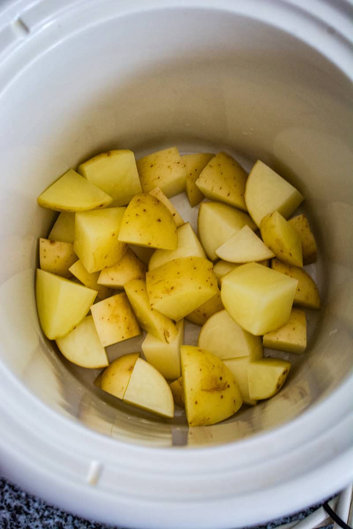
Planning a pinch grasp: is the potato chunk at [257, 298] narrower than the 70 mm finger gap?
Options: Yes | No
Yes
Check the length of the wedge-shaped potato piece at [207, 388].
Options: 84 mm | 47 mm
47 mm
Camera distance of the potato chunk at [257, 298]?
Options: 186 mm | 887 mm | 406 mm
406 mm
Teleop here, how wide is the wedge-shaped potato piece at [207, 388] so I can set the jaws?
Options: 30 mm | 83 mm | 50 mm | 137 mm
30 mm
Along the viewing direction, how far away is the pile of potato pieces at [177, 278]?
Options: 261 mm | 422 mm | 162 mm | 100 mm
422 mm
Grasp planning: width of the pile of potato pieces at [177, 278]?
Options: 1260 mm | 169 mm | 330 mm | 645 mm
169 mm
